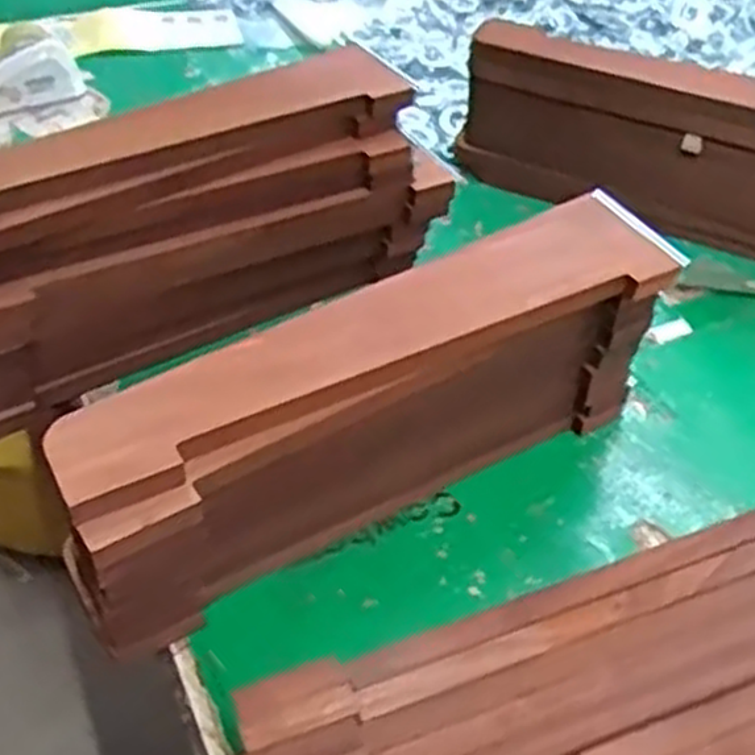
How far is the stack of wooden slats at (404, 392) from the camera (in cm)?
52.5
